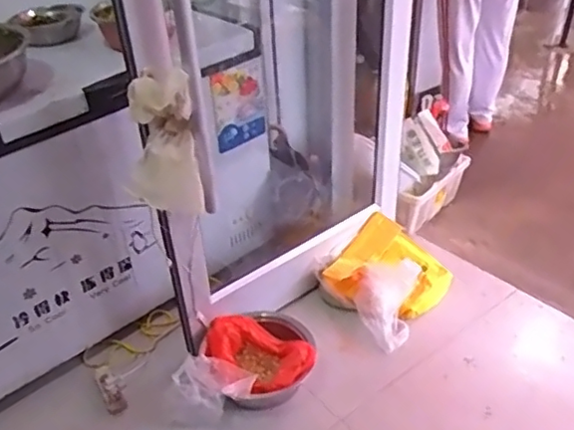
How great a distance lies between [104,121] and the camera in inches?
62.80

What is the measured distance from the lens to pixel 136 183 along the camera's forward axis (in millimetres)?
1416

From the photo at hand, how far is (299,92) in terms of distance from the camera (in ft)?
8.268

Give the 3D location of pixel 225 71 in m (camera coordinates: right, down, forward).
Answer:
(-0.187, -0.432, 1.830)

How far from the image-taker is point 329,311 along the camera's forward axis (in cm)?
202.2

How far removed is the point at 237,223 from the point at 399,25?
0.825 m

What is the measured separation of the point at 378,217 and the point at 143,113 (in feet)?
3.316

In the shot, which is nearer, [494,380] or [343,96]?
[494,380]

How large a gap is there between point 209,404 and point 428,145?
4.169 feet

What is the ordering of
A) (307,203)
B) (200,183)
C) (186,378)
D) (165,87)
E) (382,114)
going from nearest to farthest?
1. (165,87)
2. (200,183)
3. (186,378)
4. (382,114)
5. (307,203)

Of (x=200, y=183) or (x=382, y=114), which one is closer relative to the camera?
(x=200, y=183)

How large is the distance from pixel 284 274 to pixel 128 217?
541 mm

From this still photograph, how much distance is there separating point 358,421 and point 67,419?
841 millimetres

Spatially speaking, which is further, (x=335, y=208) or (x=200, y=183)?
(x=335, y=208)

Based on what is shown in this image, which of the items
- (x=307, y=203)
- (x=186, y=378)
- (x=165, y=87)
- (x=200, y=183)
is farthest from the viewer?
(x=307, y=203)

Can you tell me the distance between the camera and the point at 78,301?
1747mm

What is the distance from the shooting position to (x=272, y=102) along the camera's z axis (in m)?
2.425

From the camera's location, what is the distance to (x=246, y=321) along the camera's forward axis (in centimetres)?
180.7

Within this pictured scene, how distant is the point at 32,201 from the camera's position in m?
1.536

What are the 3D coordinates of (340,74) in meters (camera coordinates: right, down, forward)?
(0.177, -0.476, 2.098)

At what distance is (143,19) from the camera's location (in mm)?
1370

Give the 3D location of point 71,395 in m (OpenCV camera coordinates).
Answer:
(-0.650, 0.545, 1.723)

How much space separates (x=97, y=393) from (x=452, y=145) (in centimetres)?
158.1
